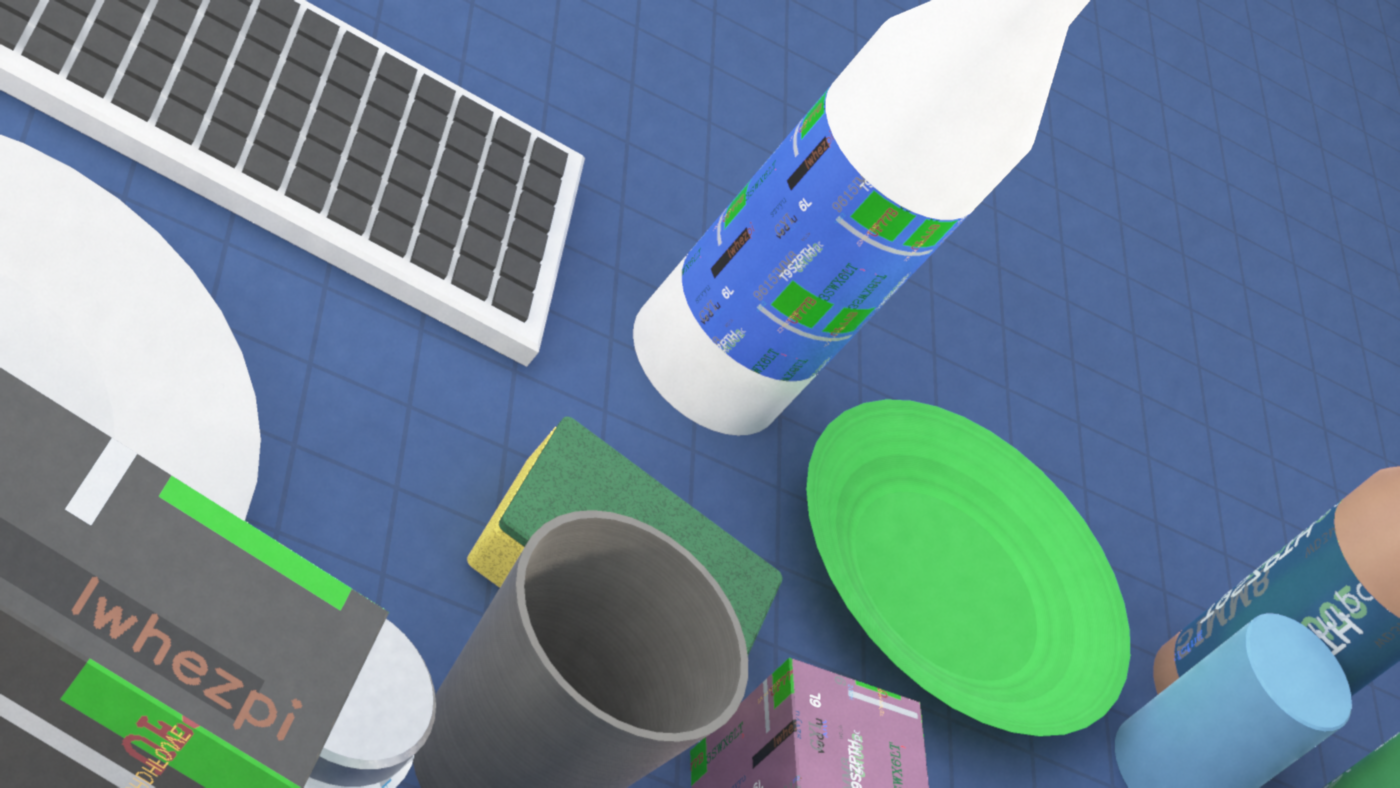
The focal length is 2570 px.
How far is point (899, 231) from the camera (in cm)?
101.6
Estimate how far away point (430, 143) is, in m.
1.087
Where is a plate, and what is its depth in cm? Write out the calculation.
Location: (968, 567)
Edges: (827, 426), (1109, 708)
Apparent size = sqrt((1109 - 827)^2 + (708 - 426)^2) = 399 px
Physical size: about 17.0 cm
Distance from the camera = focal length * physical size / apparent size = 2570 * 17.0 / 399 = 109.5 cm
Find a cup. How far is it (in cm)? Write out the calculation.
Location: (606, 645)
Edges: (479, 622), (687, 748)
Apparent size = sqrt((687 - 479)^2 + (748 - 622)^2) = 243 px
Physical size: about 8.3 cm
Distance from the camera = focal length * physical size / apparent size = 2570 * 8.3 / 243 = 87.8 cm
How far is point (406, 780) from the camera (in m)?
0.900
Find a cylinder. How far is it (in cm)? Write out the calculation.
Location: (1238, 712)
Edges: (1190, 670), (1273, 775)
Apparent size = sqrt((1273 - 1190)^2 + (775 - 670)^2) = 134 px
Physical size: about 5.5 cm
Distance from the camera = focal length * physical size / apparent size = 2570 * 5.5 / 134 = 105.5 cm
